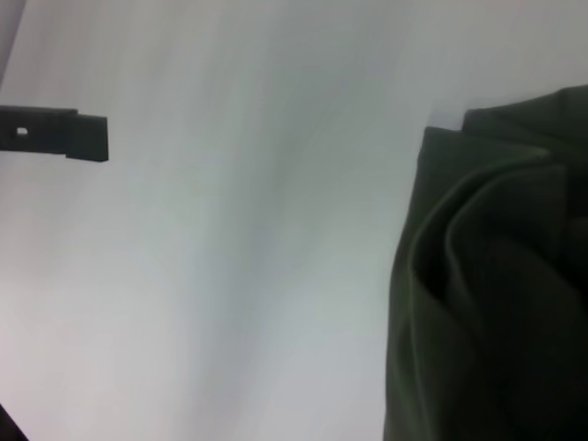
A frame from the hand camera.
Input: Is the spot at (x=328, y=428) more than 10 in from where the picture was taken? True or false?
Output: True.
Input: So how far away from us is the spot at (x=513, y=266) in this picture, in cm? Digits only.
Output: 28
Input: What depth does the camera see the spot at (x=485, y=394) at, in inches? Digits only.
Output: 11
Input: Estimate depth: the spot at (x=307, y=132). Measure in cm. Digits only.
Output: 41
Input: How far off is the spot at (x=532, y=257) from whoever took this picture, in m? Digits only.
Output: 0.28
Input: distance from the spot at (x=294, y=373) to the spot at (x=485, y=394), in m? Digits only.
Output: 0.14
